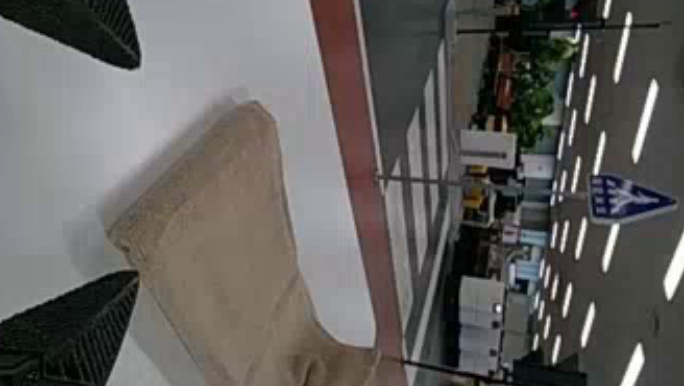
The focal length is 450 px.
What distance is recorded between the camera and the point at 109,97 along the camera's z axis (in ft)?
0.88

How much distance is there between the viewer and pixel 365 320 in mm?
863

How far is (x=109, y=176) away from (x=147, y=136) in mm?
41

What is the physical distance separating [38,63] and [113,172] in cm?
7.9

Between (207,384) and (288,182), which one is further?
(288,182)

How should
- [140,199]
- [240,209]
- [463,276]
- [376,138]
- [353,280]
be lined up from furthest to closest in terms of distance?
[463,276], [376,138], [353,280], [240,209], [140,199]

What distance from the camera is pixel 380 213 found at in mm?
3947

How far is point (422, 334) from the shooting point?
632.7cm

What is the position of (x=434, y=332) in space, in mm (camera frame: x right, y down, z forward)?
(1448, 2195, 7337)

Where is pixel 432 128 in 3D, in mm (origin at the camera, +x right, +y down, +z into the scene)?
(1158, -838, 5864)

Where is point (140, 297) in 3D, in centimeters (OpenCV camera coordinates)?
(-14.2, 7.4, 31.4)

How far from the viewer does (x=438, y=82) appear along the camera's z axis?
6022 mm

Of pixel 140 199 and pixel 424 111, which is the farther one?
pixel 424 111

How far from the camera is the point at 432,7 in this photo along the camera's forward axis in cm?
534.1

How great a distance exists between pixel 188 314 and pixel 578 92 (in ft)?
34.67

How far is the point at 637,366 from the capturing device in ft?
18.34

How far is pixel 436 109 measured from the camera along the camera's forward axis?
5955 millimetres

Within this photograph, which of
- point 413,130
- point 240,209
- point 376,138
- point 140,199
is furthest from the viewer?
point 413,130

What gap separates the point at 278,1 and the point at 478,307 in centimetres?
872.8

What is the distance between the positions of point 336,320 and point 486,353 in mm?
8821

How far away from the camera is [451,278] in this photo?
8567 mm

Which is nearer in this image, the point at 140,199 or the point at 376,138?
the point at 140,199

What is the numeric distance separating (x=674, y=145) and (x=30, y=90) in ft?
21.14
